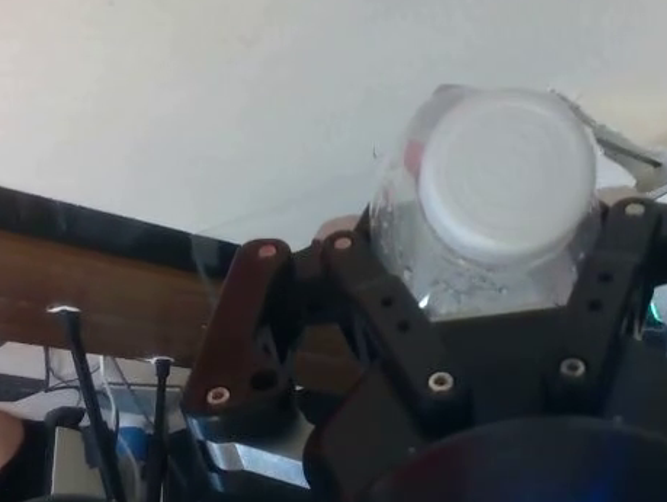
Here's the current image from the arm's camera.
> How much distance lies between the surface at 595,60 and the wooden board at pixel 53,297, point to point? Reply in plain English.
roughly 780 mm
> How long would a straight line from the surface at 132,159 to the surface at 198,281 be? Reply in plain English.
Straight line: 380 mm.
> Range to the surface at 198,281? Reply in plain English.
Roughly 1088 mm.
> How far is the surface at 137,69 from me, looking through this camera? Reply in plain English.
I'd estimate 609 mm.
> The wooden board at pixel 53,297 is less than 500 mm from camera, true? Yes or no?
no
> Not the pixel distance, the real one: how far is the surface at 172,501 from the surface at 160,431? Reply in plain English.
Around 106 mm, point to point.
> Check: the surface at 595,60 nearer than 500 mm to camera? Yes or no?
no
